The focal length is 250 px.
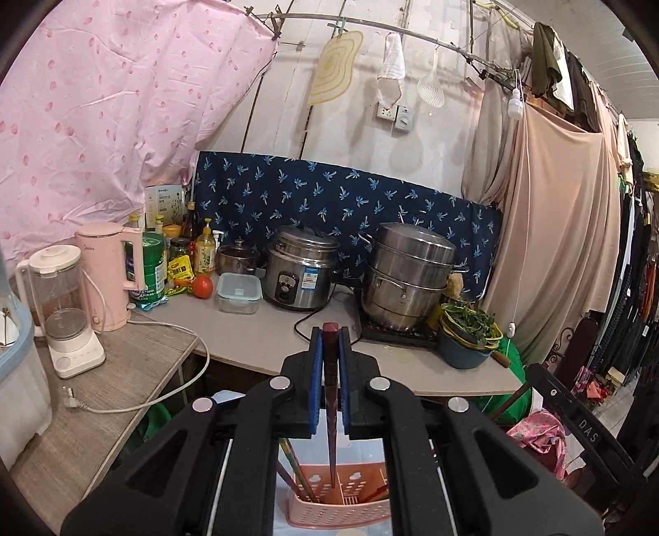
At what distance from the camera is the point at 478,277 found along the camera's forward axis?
0.994 metres

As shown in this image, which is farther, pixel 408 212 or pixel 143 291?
pixel 408 212

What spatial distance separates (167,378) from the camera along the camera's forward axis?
0.393 meters

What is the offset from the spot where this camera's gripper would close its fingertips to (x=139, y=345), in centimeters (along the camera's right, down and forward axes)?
(-43.6, 14.4, 30.8)

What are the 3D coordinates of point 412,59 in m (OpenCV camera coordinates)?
(0.415, -1.048, 0.906)

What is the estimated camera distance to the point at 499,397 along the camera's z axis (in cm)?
73.8

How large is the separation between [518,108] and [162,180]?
1456 millimetres

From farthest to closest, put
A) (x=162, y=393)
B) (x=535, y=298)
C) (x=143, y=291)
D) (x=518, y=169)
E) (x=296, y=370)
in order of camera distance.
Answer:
(x=535, y=298) → (x=518, y=169) → (x=143, y=291) → (x=162, y=393) → (x=296, y=370)

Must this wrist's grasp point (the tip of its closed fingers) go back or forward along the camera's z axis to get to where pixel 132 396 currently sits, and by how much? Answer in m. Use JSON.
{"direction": "forward", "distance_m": 0.179}

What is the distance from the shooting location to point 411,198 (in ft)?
3.316

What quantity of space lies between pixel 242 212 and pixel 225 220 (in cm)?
9.4

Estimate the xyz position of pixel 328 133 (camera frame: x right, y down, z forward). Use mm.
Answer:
(-10, -610, 1041)

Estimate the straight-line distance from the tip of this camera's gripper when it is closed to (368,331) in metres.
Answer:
0.677

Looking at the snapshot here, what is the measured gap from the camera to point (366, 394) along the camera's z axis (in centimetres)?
7.5

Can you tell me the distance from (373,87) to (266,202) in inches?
29.64

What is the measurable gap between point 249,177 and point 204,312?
0.600m

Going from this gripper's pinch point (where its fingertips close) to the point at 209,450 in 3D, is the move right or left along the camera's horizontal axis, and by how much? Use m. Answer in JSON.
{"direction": "left", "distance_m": 0.032}

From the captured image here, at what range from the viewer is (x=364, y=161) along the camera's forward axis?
42.48 inches

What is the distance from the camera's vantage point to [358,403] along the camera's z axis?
72mm

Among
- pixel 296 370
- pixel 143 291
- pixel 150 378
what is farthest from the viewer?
pixel 143 291

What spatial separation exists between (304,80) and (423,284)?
3.421 ft

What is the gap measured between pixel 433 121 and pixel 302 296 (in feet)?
3.345

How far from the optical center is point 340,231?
1060mm

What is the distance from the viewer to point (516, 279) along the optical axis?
91.1 cm

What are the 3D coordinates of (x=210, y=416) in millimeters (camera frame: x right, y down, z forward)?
(-35, 43, 58)

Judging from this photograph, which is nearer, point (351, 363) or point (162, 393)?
point (351, 363)

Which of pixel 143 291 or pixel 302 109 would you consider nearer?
pixel 143 291
